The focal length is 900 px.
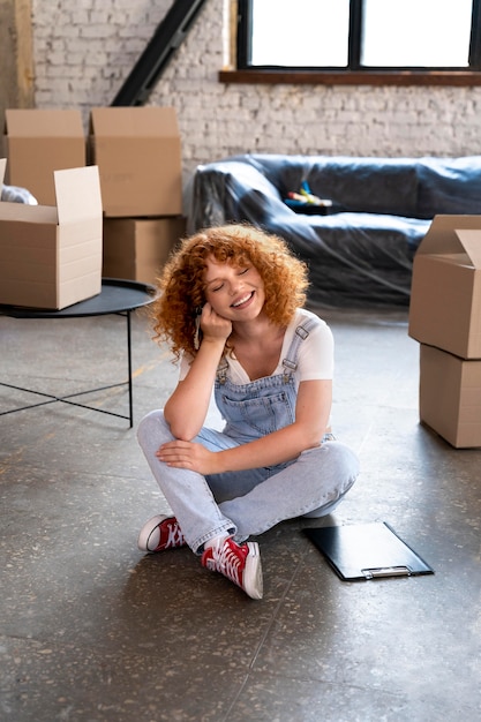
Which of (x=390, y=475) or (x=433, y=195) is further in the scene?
(x=433, y=195)

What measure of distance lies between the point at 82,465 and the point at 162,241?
273 cm

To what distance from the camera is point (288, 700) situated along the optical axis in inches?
59.7

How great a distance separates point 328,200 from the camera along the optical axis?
17.7ft

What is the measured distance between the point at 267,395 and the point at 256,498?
24cm

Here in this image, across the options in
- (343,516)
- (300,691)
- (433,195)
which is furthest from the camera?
(433,195)

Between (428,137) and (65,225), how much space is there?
11.1 ft

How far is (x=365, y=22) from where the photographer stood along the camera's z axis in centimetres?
556

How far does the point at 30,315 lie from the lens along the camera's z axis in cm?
262

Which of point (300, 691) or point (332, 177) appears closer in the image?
point (300, 691)

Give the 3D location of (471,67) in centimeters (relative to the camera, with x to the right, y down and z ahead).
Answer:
(138, -175, 539)

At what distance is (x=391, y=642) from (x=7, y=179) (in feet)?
13.6

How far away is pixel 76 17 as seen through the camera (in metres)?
5.77

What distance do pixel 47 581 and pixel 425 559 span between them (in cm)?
83

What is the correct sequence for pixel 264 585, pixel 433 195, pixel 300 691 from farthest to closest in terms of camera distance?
pixel 433 195 > pixel 264 585 > pixel 300 691

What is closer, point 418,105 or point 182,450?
point 182,450

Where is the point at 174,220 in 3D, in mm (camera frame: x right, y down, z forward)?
(-380, -810, 5219)

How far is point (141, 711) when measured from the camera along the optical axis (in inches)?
58.3

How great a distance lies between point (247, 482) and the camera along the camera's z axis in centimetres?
214

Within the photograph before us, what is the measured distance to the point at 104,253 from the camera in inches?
201

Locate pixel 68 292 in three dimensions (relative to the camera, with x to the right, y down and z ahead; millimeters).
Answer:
(-526, -210, 2762)

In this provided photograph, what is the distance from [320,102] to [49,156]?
1.78 meters

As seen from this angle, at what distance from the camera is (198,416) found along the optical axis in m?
2.00
